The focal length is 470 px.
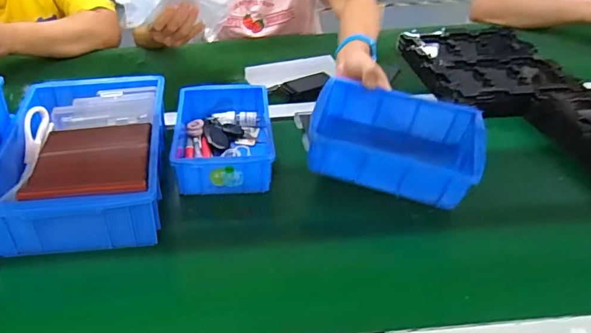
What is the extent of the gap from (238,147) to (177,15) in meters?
0.26

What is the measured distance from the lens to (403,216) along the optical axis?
811mm

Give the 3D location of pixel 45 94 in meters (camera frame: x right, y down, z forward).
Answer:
(-0.390, -0.113, 0.684)

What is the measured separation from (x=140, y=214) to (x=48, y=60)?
24.50 inches

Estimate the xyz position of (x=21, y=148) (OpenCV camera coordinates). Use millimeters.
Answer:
(-377, -25, 596)

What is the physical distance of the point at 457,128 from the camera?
2.208 ft

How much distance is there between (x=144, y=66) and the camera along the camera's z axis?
3.153 feet

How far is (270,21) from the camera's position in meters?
1.10

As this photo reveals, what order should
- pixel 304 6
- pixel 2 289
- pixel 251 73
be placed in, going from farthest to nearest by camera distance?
1. pixel 304 6
2. pixel 251 73
3. pixel 2 289

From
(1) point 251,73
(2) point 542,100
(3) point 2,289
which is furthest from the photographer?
(1) point 251,73

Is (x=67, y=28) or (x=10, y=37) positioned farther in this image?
(x=67, y=28)

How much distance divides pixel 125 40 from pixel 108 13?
7.2cm

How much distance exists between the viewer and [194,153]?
0.68 meters

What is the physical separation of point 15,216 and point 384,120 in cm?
49.6

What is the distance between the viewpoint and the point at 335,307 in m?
0.86

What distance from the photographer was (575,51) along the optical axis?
1.16 meters

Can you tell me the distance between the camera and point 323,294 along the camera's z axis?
2.812 ft

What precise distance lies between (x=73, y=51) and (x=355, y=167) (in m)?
0.68

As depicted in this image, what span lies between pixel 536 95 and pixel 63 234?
732mm

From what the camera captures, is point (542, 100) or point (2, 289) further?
point (542, 100)

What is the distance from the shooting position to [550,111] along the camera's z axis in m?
0.78

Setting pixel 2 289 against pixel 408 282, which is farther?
pixel 408 282

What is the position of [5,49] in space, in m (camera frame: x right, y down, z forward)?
(-0.557, -0.224, 0.830)
